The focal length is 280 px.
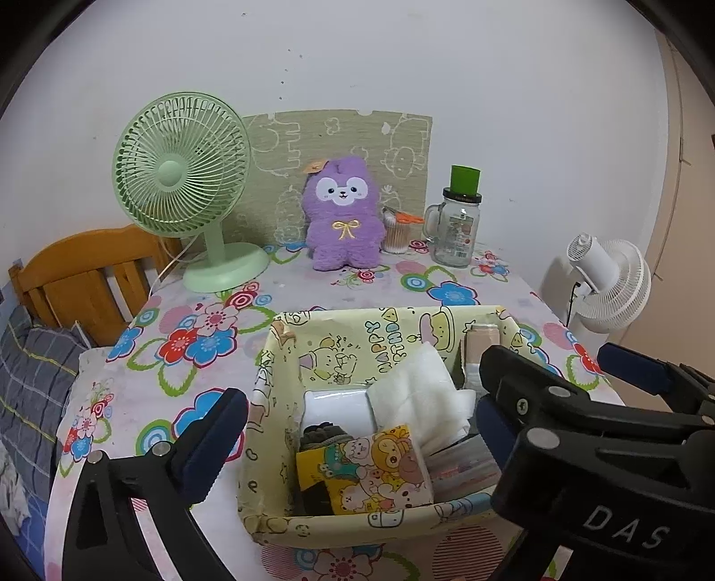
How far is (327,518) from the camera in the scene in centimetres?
9.0

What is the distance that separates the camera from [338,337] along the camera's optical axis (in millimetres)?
212

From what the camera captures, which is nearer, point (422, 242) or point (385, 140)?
point (385, 140)

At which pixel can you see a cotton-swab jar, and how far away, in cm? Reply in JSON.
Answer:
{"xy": [397, 233], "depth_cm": 50.0}

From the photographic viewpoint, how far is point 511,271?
48.9 cm

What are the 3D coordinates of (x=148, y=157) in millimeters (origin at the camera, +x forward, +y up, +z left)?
(232, 200, 272)

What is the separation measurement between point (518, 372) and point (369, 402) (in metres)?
0.173

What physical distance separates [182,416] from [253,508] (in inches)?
7.43

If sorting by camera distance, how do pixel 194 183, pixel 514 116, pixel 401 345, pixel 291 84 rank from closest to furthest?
1. pixel 401 345
2. pixel 194 183
3. pixel 291 84
4. pixel 514 116

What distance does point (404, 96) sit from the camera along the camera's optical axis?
0.411 metres

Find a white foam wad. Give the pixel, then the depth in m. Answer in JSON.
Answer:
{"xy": [418, 396], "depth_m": 0.174}

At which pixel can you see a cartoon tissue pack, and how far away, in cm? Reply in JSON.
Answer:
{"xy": [371, 465], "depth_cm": 13.3}

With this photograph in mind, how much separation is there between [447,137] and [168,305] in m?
0.614

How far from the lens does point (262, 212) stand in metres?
0.520

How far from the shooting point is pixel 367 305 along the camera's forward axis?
384mm

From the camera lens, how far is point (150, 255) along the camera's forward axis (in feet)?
1.584

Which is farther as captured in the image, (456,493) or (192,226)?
(192,226)

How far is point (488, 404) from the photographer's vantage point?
8.4 centimetres

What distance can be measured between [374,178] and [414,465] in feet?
1.707

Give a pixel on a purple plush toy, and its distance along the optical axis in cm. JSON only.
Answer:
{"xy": [342, 215], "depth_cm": 43.1}

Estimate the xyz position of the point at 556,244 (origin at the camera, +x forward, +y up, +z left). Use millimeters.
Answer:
(641, 201, -577)

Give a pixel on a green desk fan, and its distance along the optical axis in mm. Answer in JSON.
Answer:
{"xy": [179, 179], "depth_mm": 262}

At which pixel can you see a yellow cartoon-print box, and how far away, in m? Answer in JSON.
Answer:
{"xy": [349, 521], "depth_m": 0.088}
